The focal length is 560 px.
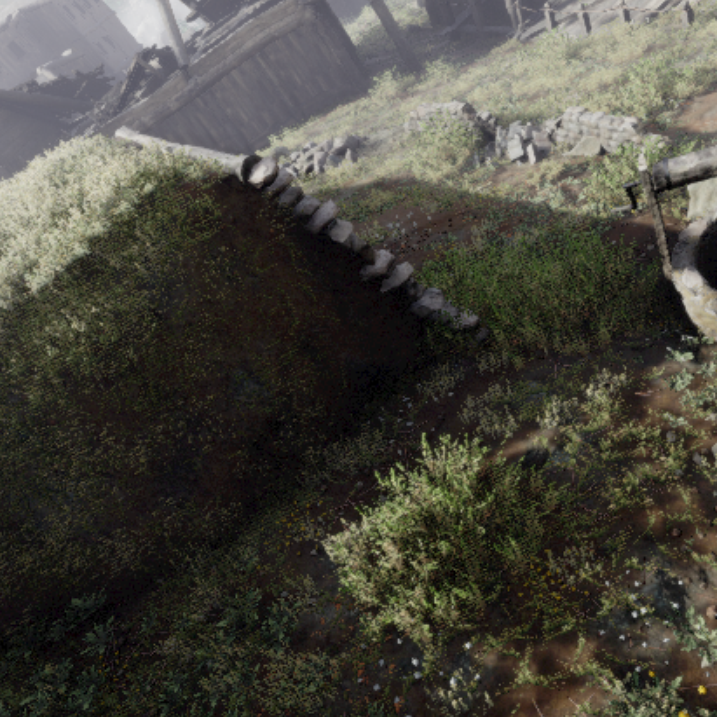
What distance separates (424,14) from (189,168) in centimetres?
2940

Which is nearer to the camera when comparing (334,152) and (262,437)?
(262,437)

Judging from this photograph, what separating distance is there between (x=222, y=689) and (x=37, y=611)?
2.36m

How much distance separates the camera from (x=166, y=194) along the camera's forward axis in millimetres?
6108

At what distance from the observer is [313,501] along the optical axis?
5720mm

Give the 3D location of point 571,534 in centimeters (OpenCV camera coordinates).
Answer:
(171, 142, 422)

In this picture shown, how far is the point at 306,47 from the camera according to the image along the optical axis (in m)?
20.4

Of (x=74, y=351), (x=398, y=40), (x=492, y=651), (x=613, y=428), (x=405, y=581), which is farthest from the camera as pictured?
(x=398, y=40)

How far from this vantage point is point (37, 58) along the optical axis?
43714 millimetres

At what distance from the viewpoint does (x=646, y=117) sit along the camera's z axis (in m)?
10.3

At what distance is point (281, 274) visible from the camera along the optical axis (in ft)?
19.9

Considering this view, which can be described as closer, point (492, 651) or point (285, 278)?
point (492, 651)

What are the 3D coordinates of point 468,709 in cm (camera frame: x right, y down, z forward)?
(76, 242, 366)

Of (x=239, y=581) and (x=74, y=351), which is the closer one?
(x=239, y=581)

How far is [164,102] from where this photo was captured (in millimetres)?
21417

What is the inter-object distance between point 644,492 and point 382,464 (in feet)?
8.41

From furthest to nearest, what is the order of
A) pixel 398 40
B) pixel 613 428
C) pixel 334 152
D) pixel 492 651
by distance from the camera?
pixel 398 40
pixel 334 152
pixel 613 428
pixel 492 651

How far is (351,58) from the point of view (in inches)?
897

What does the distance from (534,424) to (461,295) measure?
2336 millimetres

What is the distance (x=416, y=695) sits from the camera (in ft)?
12.7

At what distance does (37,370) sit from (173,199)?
2.12 metres

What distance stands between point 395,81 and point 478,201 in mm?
11460

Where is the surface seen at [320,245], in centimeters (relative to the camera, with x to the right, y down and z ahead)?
(-37, -120, 620)
